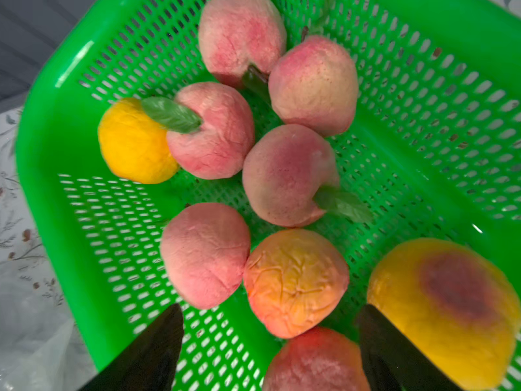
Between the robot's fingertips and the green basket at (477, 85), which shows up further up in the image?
The green basket at (477, 85)
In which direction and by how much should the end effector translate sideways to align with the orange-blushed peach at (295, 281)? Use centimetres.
Right by 1.2 centimeters
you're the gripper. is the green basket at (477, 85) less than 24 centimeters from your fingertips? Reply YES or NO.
YES
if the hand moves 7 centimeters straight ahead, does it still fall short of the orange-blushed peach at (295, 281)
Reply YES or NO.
NO
